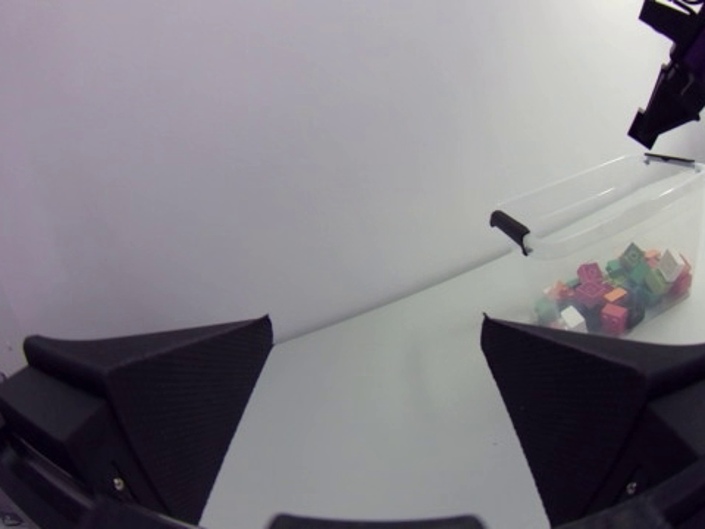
The depth of the surface at (169, 202) is 636 millimetres.
By my estimate, the surface at (307, 244) is 674 millimetres from the camera.
Measured from the camera, the surface at (501, 74) is 561 millimetres away.
The surface at (326, 487) has a depth from the camera of 324 millimetres.
By my estimate, the surface at (312, 237) is 670 millimetres from the camera.
